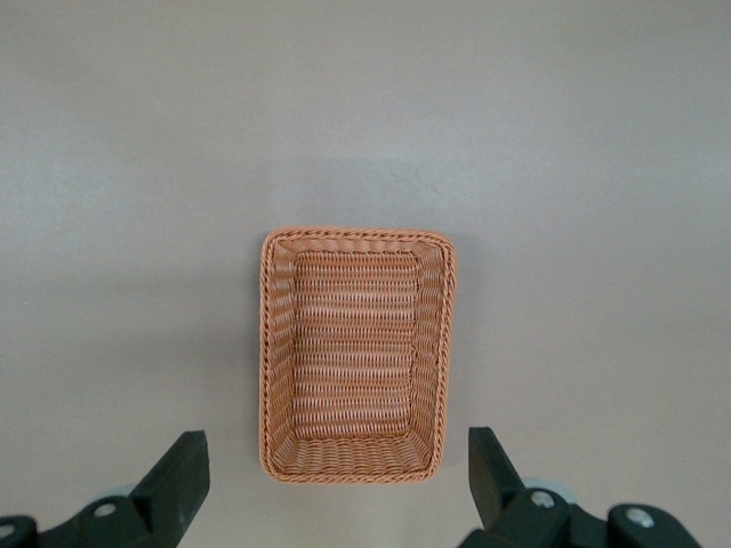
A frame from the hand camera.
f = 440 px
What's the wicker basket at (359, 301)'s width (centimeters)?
24.1 cm.
